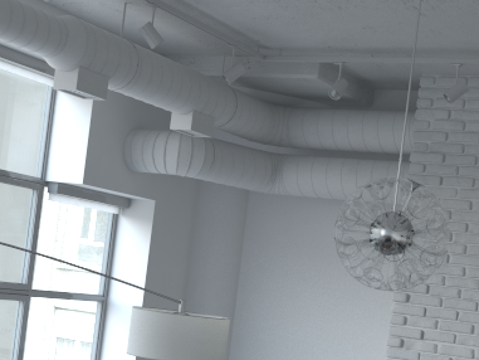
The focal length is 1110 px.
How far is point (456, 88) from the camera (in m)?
6.889
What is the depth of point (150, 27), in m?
6.325
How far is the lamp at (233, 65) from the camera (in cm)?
723.0
